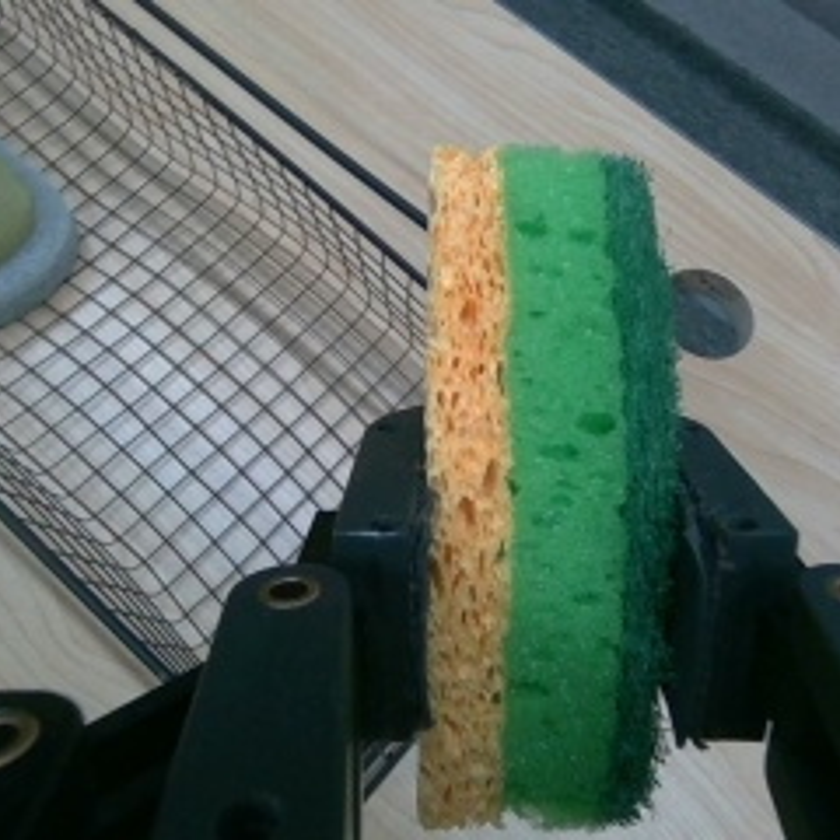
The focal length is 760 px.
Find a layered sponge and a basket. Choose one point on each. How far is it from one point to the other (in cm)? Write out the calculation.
Layered sponge: at (547, 292), depth ≈ 8.2 cm
Basket: at (145, 421), depth ≈ 30.4 cm
Gap in the image plane ≈ 13.8 cm
Depth gap = 30.4 − 8.2 = 22.2 cm
Straight-line distance = √(gap in the image plane² + depth gap²) = √(13.8² + 22.2²) = 26.1 cm
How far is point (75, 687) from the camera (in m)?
0.267
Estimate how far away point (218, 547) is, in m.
0.291
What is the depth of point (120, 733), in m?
0.063
